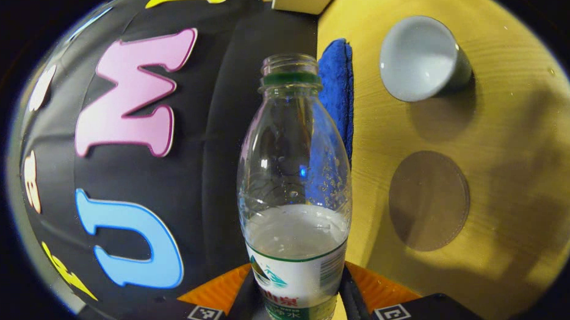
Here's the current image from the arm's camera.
**Camera-to-spot at pixel (256, 289) range?**
~10.2 centimetres

**Depth of the spot at pixel (171, 67) from the viewer?**
~33.9 centimetres

**Report the point-to-point distance between the spot at pixel (264, 193) and the spot at pixel (215, 197).**
~35.6 centimetres

**Does the spot at pixel (264, 193) or the spot at pixel (199, 72) sit farther from the camera?**
the spot at pixel (199, 72)

